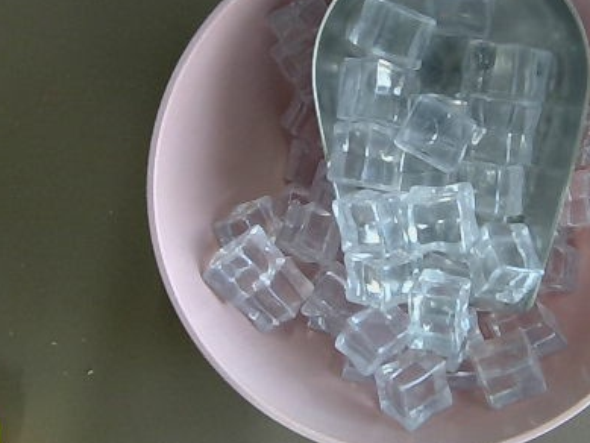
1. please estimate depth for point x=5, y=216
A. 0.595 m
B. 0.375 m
B.
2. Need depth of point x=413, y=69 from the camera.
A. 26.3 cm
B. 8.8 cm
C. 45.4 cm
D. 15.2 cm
A.
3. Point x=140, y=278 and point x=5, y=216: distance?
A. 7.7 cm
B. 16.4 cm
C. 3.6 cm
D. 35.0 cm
A.
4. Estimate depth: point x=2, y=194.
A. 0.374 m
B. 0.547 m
A.
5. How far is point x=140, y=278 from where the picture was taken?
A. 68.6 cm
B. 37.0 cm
B.
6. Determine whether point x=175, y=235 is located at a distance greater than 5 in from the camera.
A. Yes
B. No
A.
